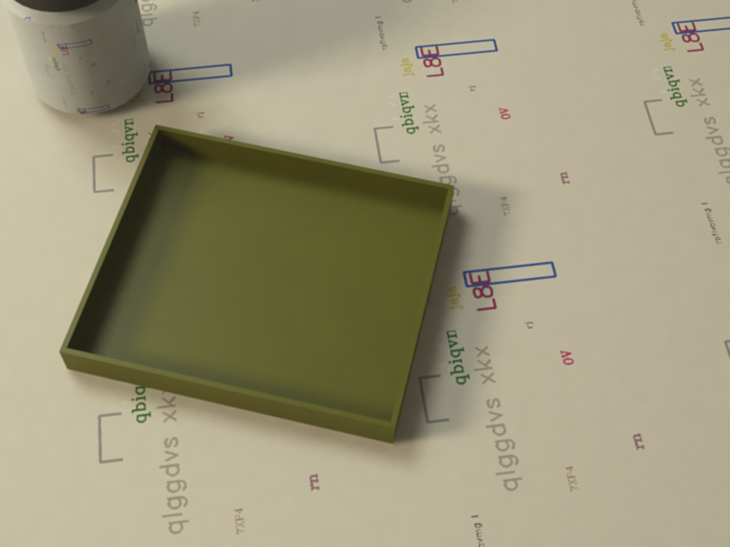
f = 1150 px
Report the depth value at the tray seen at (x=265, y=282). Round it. 0.64 m
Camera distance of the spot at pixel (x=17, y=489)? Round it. 0.58 m
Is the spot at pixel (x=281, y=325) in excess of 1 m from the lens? no
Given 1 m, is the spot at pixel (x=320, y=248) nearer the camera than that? yes
